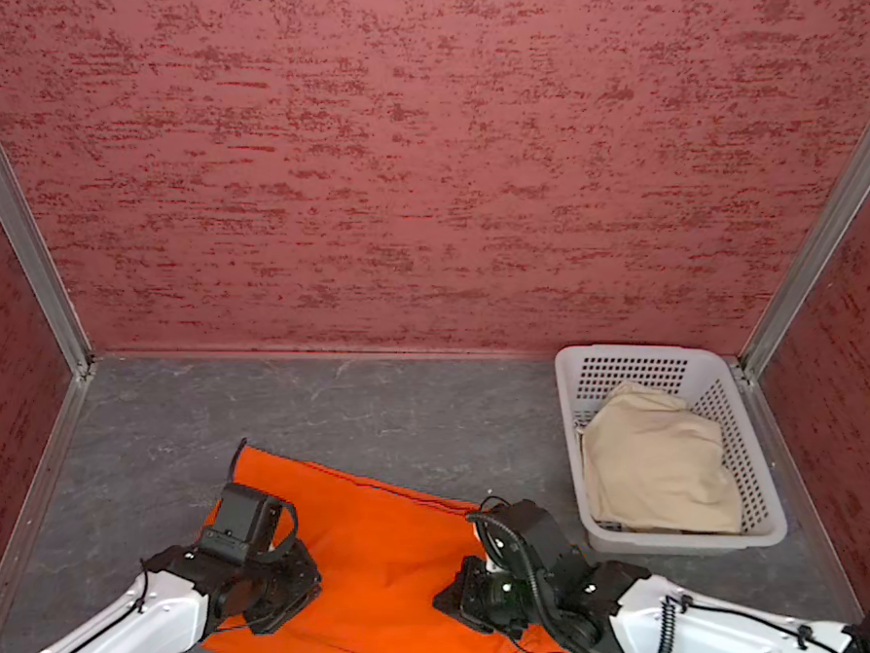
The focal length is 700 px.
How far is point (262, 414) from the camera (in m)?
1.166
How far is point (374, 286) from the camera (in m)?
1.151
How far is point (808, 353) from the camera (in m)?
1.146
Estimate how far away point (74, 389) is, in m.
1.254
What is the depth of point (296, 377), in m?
1.211
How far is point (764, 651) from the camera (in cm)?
50.3
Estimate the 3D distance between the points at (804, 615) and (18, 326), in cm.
107.8
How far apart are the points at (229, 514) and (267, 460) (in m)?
0.376
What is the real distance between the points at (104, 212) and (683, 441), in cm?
92.6
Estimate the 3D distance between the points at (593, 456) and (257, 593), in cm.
55.2
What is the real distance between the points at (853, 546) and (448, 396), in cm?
63.9
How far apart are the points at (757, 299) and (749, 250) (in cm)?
11.0
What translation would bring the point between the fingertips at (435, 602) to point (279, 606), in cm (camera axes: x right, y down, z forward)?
-17.8, -1.7, -8.6
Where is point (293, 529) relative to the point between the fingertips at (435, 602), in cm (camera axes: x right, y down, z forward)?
-15.9, -10.6, -11.1
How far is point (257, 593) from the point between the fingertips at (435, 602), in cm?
24.0
